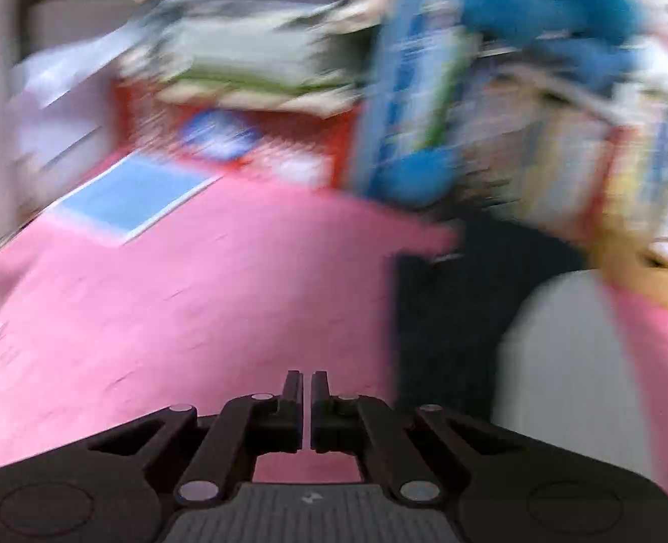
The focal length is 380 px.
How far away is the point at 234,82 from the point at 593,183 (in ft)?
1.503

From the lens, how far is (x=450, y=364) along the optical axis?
10.50 inches

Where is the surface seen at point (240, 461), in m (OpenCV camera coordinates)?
(-0.019, 0.038, 0.068)

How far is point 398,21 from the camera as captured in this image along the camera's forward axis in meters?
0.341

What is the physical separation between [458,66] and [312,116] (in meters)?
0.180

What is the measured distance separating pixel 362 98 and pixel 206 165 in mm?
227

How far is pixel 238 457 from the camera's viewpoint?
0.068 m

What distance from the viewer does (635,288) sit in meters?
0.421

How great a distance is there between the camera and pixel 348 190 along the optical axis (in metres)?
0.455

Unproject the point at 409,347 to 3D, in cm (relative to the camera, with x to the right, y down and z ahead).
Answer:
(5.8, 5.8, 28.2)

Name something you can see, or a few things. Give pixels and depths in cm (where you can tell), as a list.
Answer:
- blue sheet (136,200): 39.1 cm
- blue plush toy (413,175): 43.1 cm
- garment (559,357)

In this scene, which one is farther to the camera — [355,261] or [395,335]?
[355,261]

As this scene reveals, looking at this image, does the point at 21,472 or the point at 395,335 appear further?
the point at 395,335

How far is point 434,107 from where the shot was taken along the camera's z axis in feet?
1.292

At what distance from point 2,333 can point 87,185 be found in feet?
0.845

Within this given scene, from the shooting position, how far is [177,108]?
43.8cm

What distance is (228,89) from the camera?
34.8 centimetres

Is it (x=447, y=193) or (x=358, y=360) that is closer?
(x=358, y=360)
